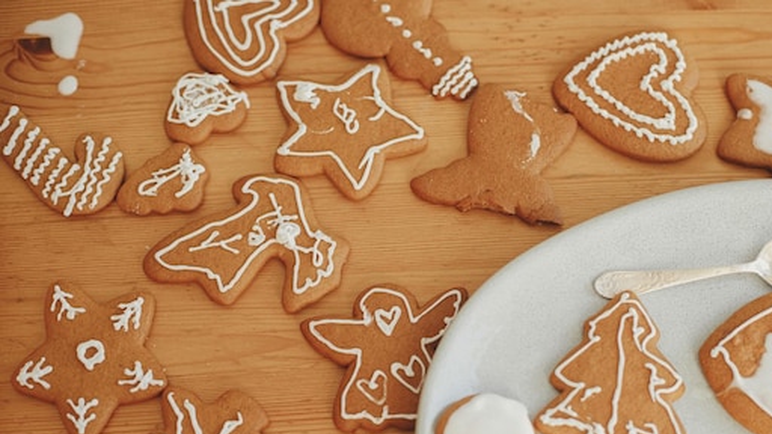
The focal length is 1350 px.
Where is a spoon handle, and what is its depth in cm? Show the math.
Location: (658, 279)
Endpoints: (593, 285), (753, 267)
Apparent size = √((753 - 593)² + (285 - 267)²) = 161 px
Physical size ≈ 7.9 cm
Distance from the camera = focal length × physical size / apparent size = 1350 × 7.9 / 161 = 66.2 cm
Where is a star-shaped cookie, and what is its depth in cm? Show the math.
Location: (92, 359)
Endpoints: (64, 424), (121, 296)
Apparent size = √((121 - 64)² + (424 - 296)²) = 140 px
Physical size ≈ 6.9 cm
Distance from the camera = focal length × physical size / apparent size = 1350 × 6.9 / 140 = 66.5 cm
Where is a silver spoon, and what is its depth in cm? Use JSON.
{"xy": [768, 264], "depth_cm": 66.8}
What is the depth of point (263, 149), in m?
0.72
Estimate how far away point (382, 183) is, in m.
0.71
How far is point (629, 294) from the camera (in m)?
0.66
